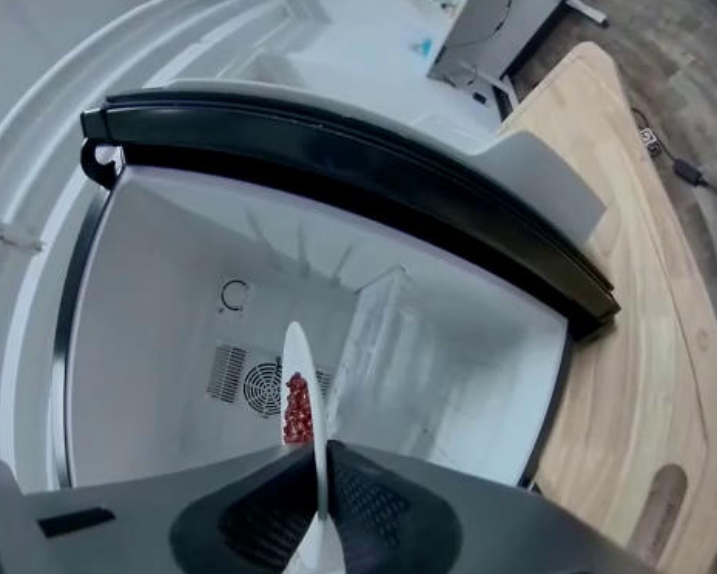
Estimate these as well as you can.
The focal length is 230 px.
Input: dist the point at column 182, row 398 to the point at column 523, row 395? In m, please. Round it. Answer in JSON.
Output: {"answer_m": 0.45}
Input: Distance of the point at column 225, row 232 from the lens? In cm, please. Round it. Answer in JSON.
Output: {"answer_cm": 20}
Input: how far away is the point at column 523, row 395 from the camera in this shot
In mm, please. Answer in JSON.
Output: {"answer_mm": 202}
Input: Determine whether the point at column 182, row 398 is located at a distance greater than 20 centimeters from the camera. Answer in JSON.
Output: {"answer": true}
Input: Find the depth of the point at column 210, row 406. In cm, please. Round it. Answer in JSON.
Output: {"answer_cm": 28}
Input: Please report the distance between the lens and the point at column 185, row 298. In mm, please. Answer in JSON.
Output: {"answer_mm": 250}
